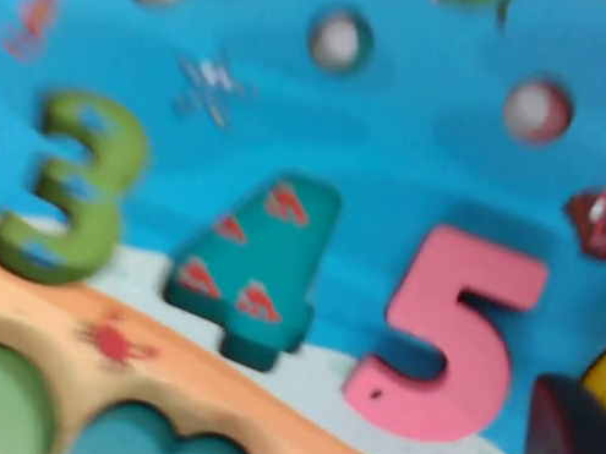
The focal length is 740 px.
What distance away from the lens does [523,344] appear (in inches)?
5.88

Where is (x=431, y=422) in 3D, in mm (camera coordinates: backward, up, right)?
(-148, -39, 26)

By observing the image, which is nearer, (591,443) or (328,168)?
(591,443)

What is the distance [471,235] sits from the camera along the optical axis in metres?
0.15

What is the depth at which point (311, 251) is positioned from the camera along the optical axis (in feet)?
0.50

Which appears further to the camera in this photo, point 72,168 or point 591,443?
point 72,168

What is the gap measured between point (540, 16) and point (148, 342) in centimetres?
10.3

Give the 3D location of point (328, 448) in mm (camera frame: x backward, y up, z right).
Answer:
(-155, -46, 5)

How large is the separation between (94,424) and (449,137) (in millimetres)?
93

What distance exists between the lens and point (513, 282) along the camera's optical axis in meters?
0.15

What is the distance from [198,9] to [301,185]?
0.04m

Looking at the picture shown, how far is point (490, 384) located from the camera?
14.6 centimetres

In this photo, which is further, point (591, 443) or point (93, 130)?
point (93, 130)

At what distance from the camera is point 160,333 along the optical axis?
15.6cm

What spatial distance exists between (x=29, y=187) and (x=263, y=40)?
59mm

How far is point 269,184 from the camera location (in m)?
0.15

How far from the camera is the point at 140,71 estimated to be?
0.509ft

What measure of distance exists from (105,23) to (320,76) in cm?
4.7

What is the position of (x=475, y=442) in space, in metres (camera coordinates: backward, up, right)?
(-0.150, -0.043, 0.035)

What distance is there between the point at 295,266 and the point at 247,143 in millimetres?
27

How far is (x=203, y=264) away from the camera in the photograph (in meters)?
0.15
